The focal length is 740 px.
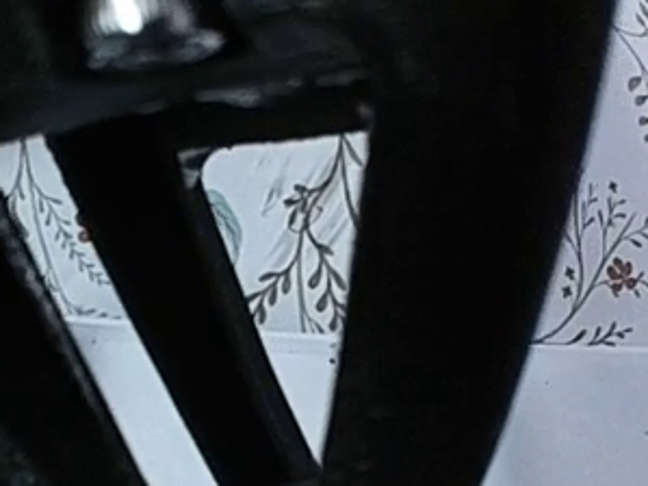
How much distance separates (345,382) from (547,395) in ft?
0.70

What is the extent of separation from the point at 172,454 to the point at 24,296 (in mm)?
163

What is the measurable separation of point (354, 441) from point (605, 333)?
23.1cm

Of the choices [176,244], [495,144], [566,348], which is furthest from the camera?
[566,348]

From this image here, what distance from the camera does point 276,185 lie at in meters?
0.23

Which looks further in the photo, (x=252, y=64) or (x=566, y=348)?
(x=566, y=348)

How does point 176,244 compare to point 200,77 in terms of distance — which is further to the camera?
point 176,244

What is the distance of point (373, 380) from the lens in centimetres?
3.9

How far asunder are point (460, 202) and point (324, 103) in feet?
0.15

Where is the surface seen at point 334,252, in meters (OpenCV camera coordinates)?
(0.003, 0.003, 0.231)

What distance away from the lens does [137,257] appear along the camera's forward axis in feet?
0.28

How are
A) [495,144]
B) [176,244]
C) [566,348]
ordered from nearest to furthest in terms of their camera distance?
1. [495,144]
2. [176,244]
3. [566,348]

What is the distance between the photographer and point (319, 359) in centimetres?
21.9

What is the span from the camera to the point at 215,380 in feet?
0.28

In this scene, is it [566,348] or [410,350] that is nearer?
[410,350]

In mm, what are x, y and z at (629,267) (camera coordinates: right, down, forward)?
(113, 8, 257)

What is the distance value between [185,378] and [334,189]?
0.511ft

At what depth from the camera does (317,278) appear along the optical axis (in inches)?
8.96

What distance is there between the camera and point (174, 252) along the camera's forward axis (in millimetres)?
84

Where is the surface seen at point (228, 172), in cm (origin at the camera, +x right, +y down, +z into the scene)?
(-3.0, -2.2, 22.8)

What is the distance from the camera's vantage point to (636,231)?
0.856ft

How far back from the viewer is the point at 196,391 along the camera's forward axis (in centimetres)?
8.4
